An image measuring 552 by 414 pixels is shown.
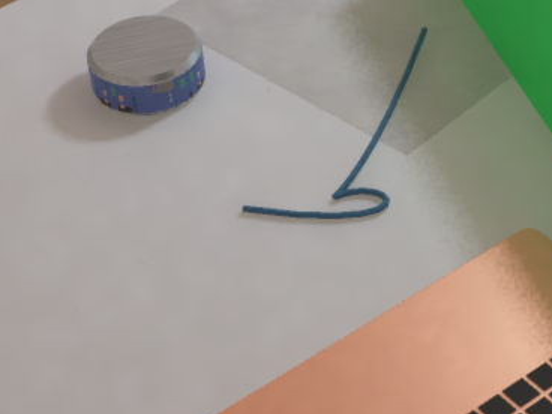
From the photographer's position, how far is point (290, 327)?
981 mm

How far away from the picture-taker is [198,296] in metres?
1.007

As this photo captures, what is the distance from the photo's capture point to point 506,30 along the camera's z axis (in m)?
1.143

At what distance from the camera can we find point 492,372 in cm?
92.4

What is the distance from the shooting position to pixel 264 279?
3.327 ft

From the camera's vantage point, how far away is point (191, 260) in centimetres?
103.3

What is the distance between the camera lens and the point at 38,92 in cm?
118.1
